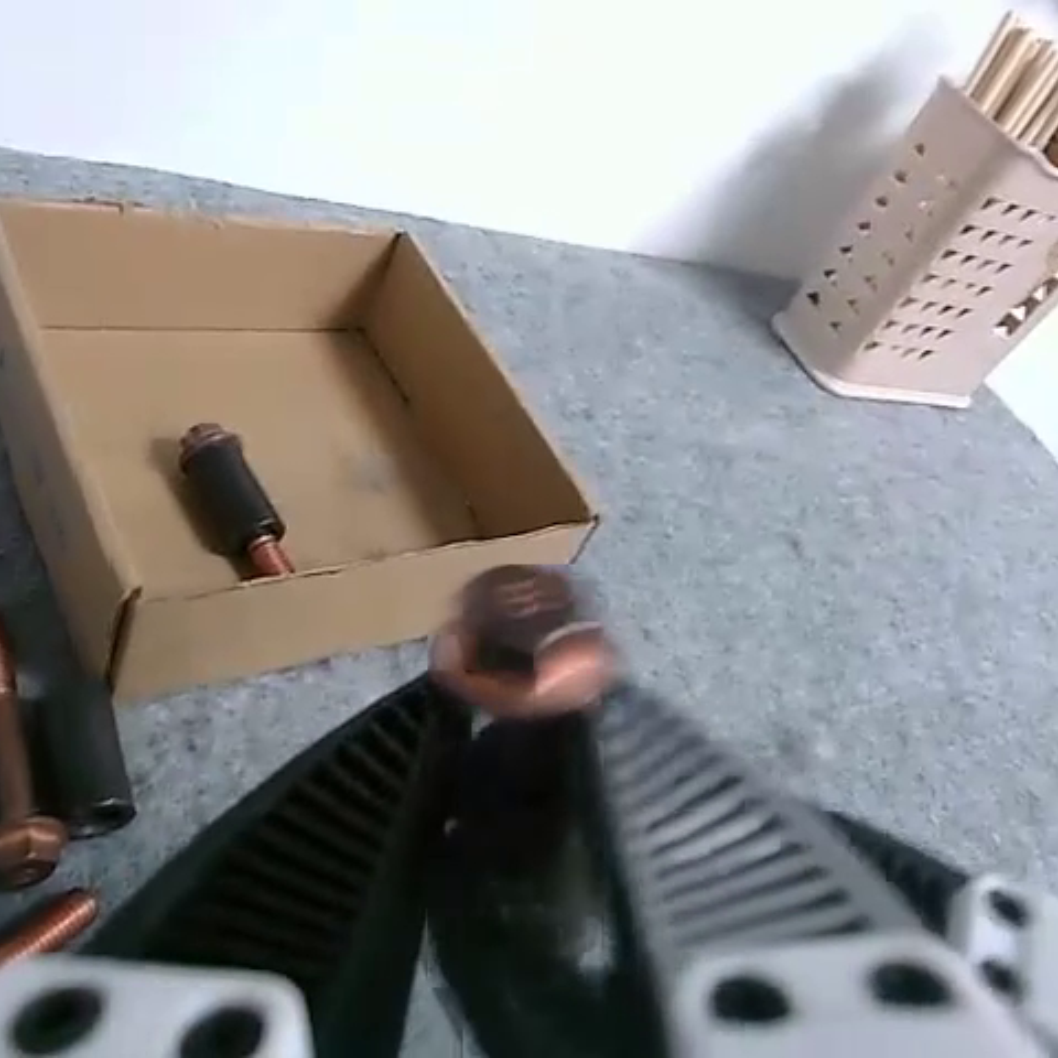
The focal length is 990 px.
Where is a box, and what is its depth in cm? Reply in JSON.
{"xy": [358, 594], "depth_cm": 27.8}
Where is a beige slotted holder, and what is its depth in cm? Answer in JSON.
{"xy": [975, 243], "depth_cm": 53.8}
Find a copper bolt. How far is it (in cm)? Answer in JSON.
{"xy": [521, 644], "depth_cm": 10.8}
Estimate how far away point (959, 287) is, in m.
0.564
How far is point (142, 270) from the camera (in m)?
0.332
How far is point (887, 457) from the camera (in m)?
0.500
